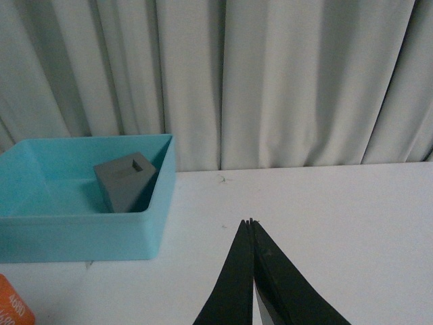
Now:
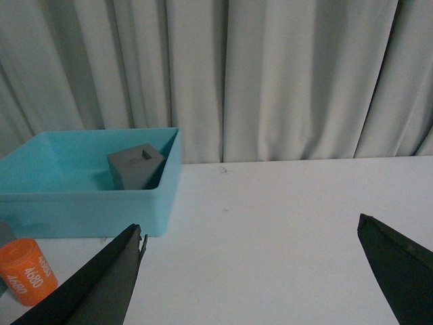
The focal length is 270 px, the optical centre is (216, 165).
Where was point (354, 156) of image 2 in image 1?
[361, 162]
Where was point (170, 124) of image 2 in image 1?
[163, 130]
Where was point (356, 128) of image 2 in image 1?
[364, 133]
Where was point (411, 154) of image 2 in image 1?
[422, 159]
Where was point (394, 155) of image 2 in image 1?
[405, 160]
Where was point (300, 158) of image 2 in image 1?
[304, 164]
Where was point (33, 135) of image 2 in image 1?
[13, 142]
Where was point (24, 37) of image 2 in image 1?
out of view
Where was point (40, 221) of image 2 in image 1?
[18, 245]
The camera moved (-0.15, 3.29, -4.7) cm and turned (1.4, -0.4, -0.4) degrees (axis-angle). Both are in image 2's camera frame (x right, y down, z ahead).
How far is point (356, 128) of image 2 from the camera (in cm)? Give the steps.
In image 1: (364, 133)
Lens distortion: small
Without the rotation = (364, 133) rotated by (-1.4, 0.4, 0.4) degrees = (366, 141)
Disparity in y = 141 - 128 = 13 px
Pixels from centre = 141 - 165 = -24 px
Depth = (focal length * move down - pixels from centre * move ahead) / disparity = (270 * 3.29 - (-24) * (-4.7)) / 13 = (888.3 - 112.8) / 13 = 775.5 / 13 = 59.7 cm
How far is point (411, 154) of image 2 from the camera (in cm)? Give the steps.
In image 1: (422, 159)
Lens distortion: small
Without the rotation = (422, 159) rotated by (-1.4, 0.4, 0.4) degrees = (425, 167)
Disparity in x = 425 - 411 = 14 px
Pixels from centre = 425 - 216 = 209 px
Depth = (focal length * move right - pixels from centre * move ahead) / disparity = (270 * (-0.15) - 209 * (-4.7)) / 14 = (-40.5 - (-982.3)) / 14 = 941.8 / 14 = 67.3 cm
